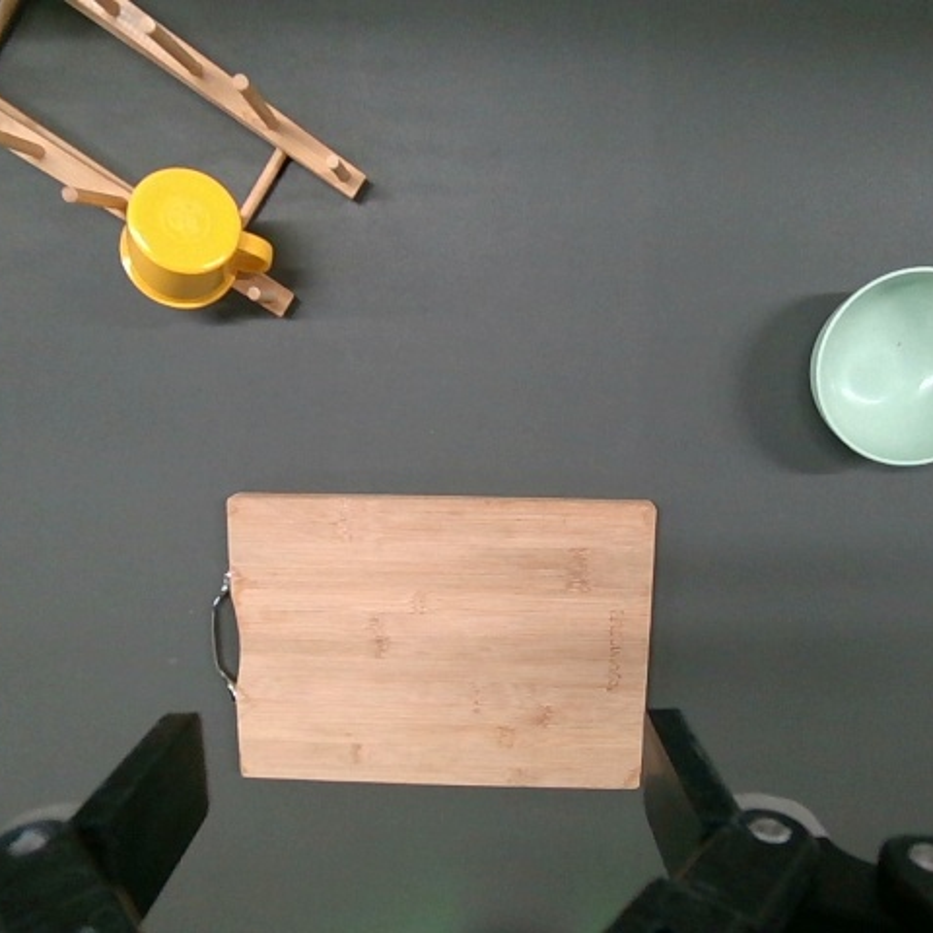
Determine the physical width of the wooden cutting board. It's about 32.4 cm across.
What is the depth value of the wooden cutting board? Roughly 59.7 cm.
